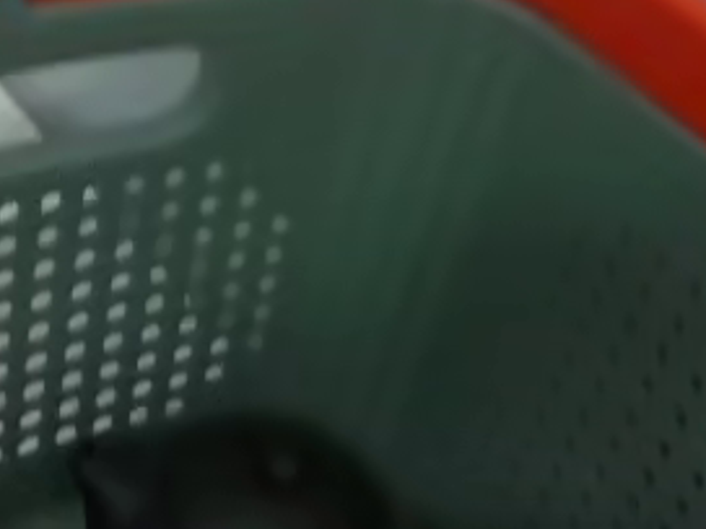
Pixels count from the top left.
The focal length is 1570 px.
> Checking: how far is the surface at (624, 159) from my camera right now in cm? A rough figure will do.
~34 cm.
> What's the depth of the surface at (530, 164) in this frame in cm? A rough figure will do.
~37 cm.
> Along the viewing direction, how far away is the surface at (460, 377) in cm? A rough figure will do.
~42 cm.
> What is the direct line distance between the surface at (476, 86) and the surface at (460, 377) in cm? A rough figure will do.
~9 cm.
